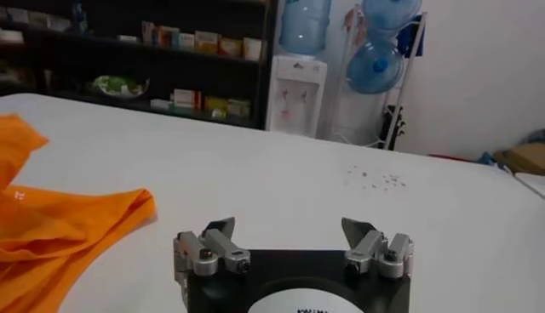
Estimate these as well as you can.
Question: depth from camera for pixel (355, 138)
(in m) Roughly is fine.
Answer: ~2.01 m.

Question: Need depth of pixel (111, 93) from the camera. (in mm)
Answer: ~1772 mm.

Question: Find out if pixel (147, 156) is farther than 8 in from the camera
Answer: Yes.

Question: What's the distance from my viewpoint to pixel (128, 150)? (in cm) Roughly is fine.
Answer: ~50 cm.

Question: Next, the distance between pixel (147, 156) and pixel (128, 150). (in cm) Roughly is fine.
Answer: ~4 cm.

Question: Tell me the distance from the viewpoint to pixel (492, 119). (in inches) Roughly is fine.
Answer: ~73 in.

